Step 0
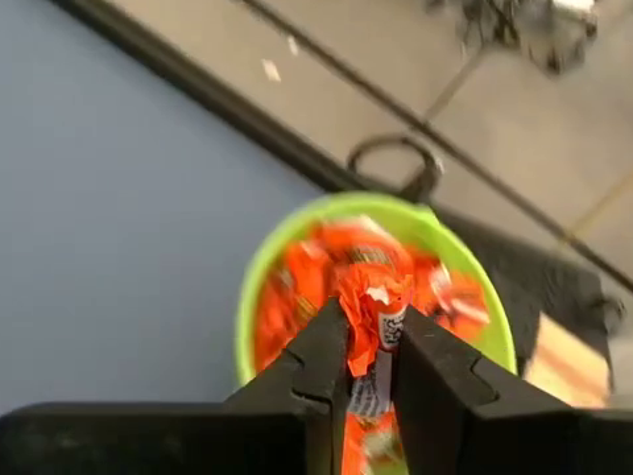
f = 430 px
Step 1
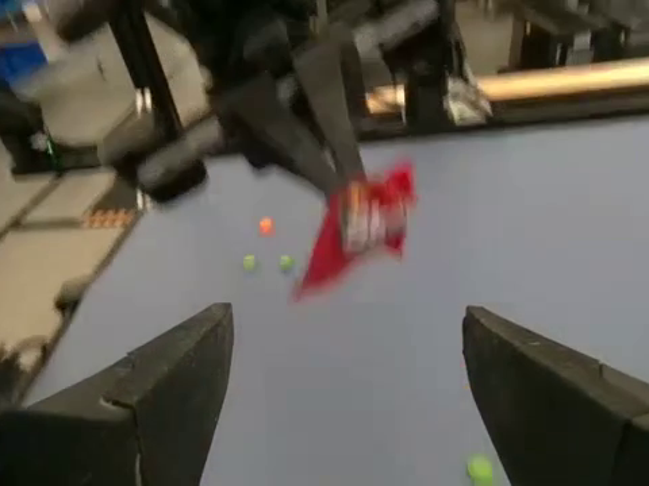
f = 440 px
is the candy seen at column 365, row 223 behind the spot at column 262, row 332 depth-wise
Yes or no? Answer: No
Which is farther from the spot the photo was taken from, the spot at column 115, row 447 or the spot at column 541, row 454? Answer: The spot at column 541, row 454
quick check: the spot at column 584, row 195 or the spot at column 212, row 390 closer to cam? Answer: The spot at column 212, row 390
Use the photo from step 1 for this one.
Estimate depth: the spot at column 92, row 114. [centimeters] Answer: 322.7 cm
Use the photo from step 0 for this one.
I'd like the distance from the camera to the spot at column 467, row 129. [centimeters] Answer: 180.4 cm
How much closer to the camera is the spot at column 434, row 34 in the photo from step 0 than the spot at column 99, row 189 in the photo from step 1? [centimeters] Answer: 45.3 cm
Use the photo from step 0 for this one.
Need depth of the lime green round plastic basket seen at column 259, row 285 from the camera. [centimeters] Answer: 18.8 cm
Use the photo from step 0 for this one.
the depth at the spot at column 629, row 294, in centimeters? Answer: 180.7 cm
